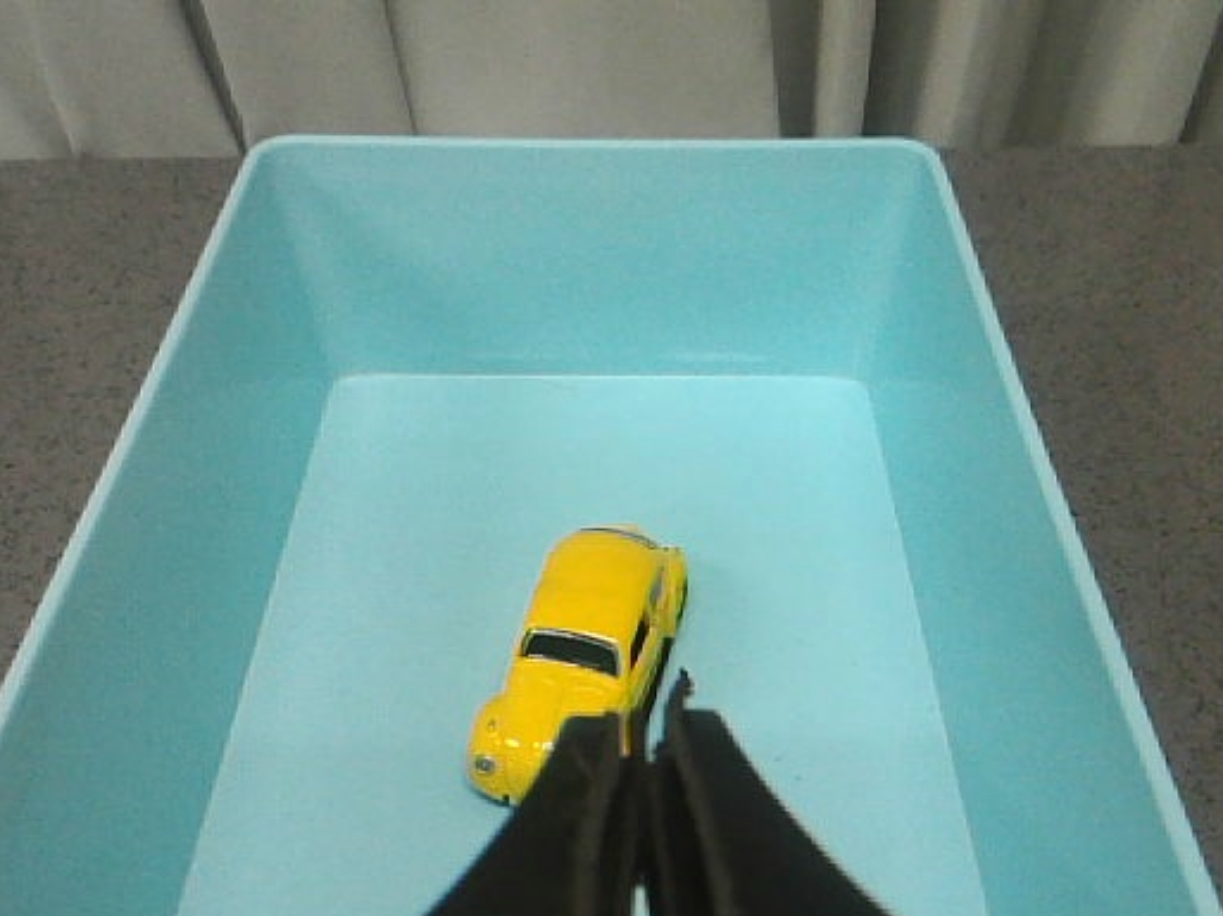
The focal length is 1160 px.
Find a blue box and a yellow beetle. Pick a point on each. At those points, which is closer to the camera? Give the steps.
Blue box: pixel (443, 355), depth ≈ 46.9 cm
Yellow beetle: pixel (607, 600), depth ≈ 34.3 cm
Depths: 34.3 < 46.9
Answer: yellow beetle
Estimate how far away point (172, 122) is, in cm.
58.8
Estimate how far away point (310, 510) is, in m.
0.424
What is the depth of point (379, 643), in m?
0.382
